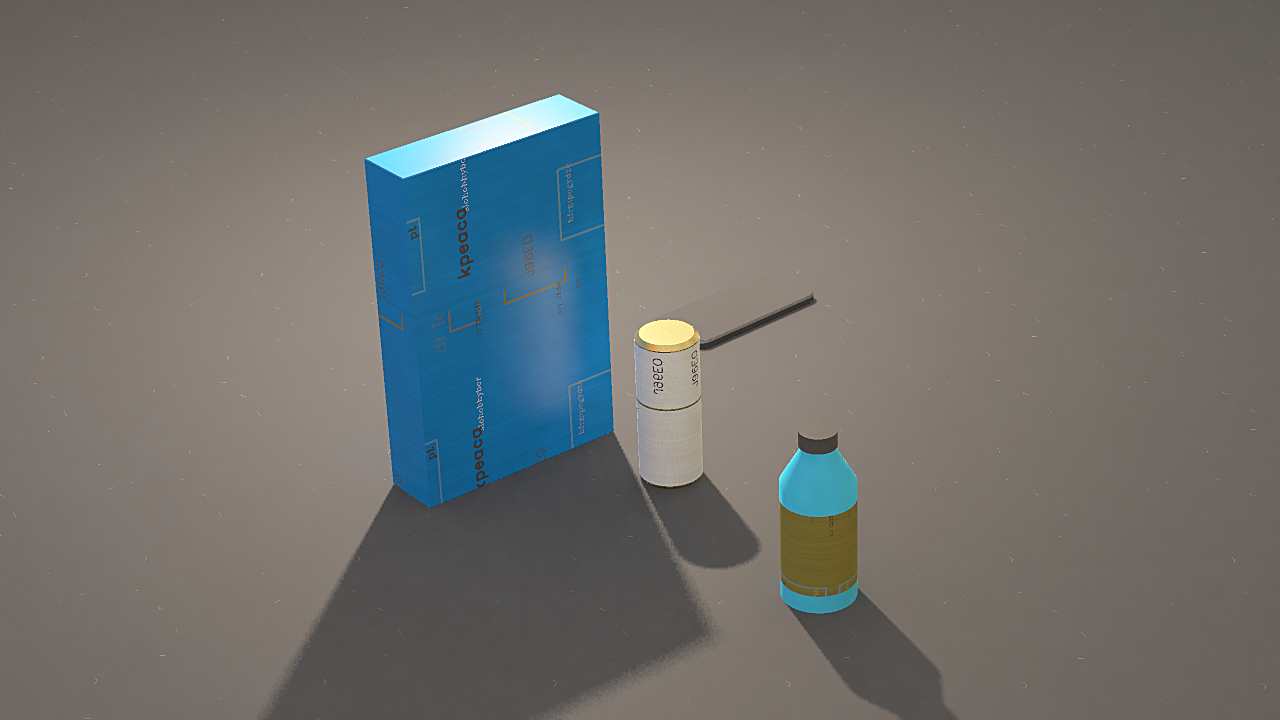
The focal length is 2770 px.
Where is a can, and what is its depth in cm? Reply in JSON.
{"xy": [668, 403], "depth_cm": 224.1}
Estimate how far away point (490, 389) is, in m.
2.265
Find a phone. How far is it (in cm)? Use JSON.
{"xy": [740, 307], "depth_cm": 255.4}
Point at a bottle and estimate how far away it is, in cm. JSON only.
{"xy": [818, 523], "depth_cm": 207.3}
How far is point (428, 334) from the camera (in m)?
2.202
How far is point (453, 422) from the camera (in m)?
2.252
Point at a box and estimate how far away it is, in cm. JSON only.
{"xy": [492, 296], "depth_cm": 223.1}
